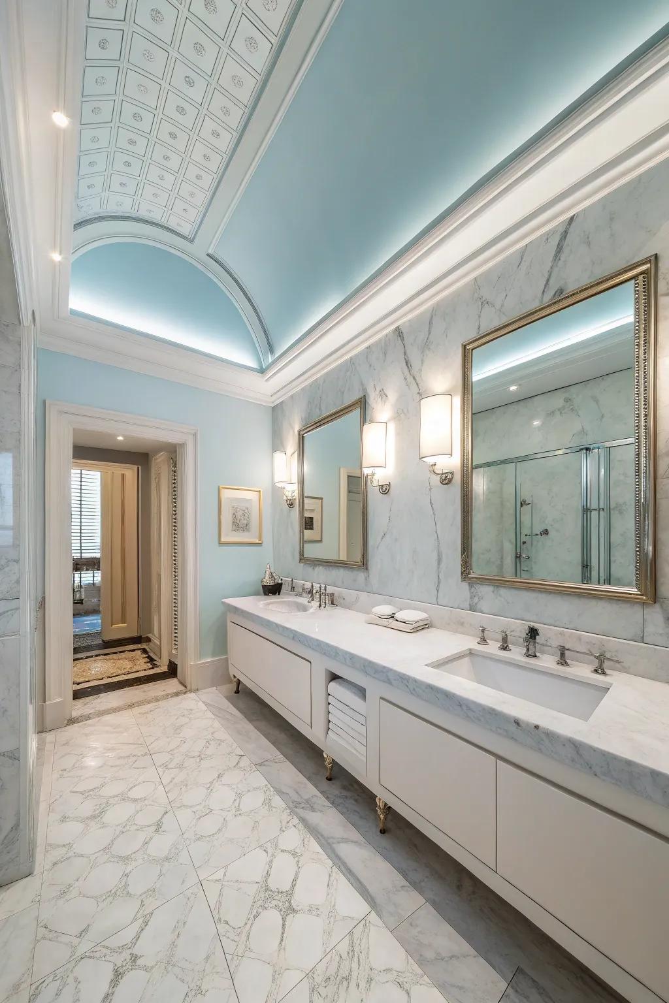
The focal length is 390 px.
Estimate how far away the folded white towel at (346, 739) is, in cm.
184.8
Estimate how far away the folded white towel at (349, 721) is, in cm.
183.2
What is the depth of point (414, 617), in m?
2.071
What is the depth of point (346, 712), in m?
1.837
